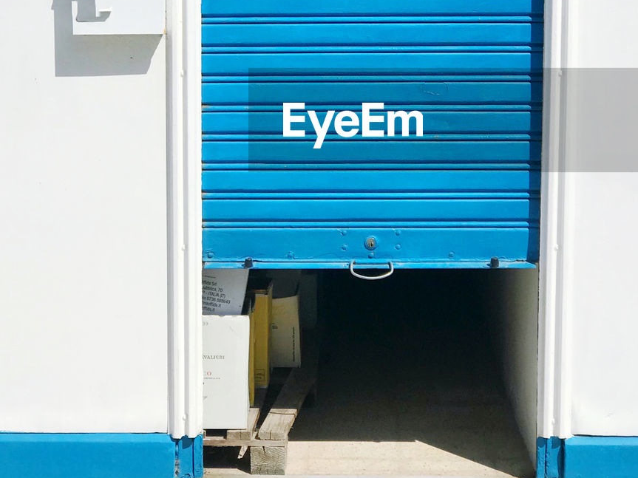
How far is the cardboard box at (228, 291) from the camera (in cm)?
462.1
